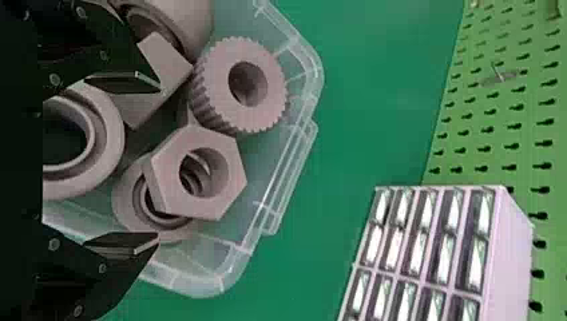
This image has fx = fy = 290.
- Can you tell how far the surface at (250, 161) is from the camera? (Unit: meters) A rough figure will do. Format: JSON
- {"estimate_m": 0.33}
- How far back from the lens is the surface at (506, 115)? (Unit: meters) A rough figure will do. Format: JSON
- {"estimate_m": 0.63}
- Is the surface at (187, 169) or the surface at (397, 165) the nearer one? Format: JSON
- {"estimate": "surface at (187, 169)"}
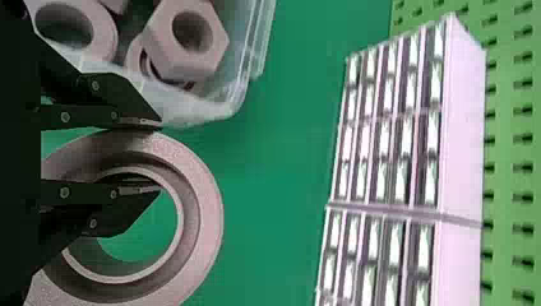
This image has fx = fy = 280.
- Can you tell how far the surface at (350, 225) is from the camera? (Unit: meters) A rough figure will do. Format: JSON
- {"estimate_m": 0.50}
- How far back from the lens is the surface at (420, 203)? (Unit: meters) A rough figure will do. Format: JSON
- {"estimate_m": 0.42}
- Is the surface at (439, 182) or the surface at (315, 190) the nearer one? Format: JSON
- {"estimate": "surface at (439, 182)"}
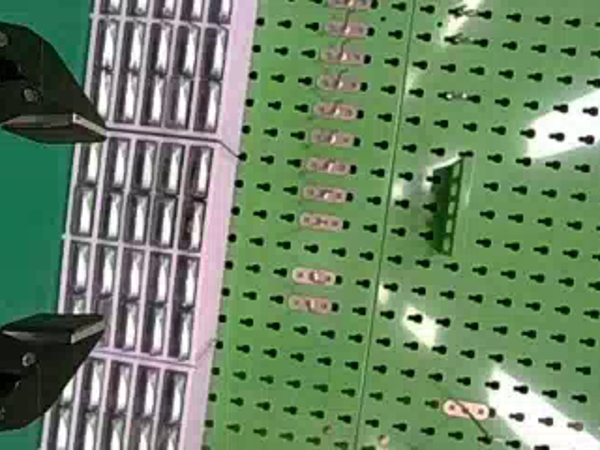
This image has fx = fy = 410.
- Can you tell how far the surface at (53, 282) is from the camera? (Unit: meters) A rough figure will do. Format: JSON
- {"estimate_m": 0.58}
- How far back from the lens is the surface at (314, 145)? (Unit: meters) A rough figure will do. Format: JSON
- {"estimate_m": 0.74}
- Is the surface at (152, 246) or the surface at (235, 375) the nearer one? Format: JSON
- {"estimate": "surface at (152, 246)"}
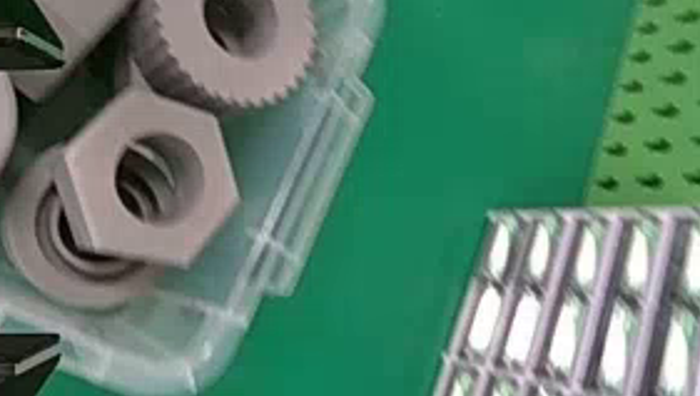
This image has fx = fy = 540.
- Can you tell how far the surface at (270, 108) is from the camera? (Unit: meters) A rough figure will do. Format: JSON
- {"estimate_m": 0.35}
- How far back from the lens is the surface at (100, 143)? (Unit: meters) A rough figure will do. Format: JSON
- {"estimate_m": 0.26}
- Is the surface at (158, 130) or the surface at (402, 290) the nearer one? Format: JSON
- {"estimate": "surface at (158, 130)"}
